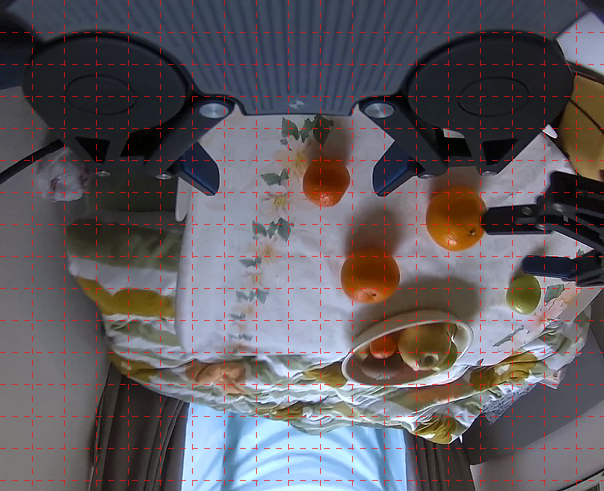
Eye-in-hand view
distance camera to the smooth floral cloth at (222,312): 330 mm
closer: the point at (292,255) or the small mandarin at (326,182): the small mandarin at (326,182)
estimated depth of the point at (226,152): 191 mm
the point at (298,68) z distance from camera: 45 mm
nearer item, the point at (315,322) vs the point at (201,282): the point at (201,282)
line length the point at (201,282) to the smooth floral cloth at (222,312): 61 mm
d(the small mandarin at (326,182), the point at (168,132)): 136 mm
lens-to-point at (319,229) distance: 250 mm
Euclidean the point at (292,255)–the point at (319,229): 39 mm
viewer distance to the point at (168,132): 65 mm
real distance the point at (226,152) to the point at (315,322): 230 mm
